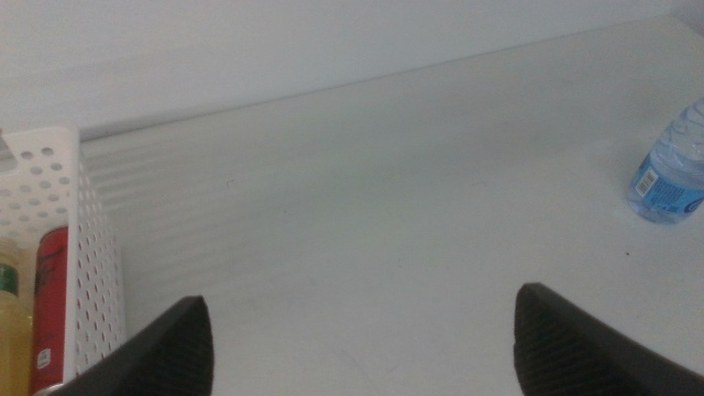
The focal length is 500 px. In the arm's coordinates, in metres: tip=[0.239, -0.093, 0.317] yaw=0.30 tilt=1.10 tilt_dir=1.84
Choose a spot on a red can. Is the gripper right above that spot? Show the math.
Red can: pixel (50, 292)
Going straight down, the gripper lands: below the image
Offset right in the image: about -0.229 m
Offset up in the image: about 0.156 m
Image right, in the arm's axes = (cos(yaw), sin(yaw)) = (cos(0.30), sin(0.30)) = (0.955, 0.296)
Image up, in the arm's axes = (-sin(yaw), cos(yaw)) = (-0.296, 0.955)
Move = offset right * image right + offset up * image up = -0.229 * (0.955, 0.296) + 0.156 * (-0.296, 0.955) = (-0.265, 0.081) m
Goal = tip + move = (0.239, -0.093) + (-0.265, 0.081) = (-0.026, -0.012) m
Distance to move = sqrt((-0.265)^2 + 0.081^2) = 0.277 m
Lined up (within 0.02 m)? 0.277 >= 0.02, so no
